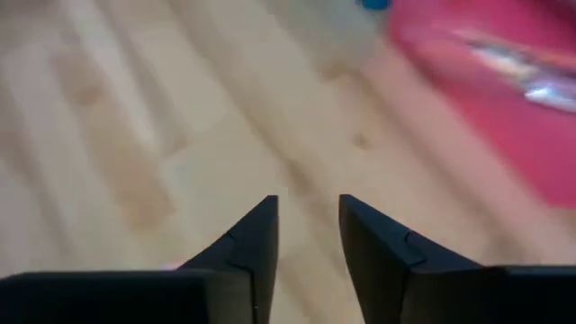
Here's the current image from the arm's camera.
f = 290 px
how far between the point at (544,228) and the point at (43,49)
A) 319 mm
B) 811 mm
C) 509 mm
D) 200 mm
C) 509 mm
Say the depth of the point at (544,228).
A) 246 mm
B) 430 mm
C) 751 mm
A) 246 mm
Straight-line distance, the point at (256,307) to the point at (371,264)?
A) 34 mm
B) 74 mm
A) 34 mm
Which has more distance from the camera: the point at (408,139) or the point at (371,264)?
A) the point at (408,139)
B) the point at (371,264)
A) the point at (408,139)
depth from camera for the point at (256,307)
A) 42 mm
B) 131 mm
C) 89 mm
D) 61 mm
D) 61 mm
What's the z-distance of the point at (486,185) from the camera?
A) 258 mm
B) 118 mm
A) 258 mm
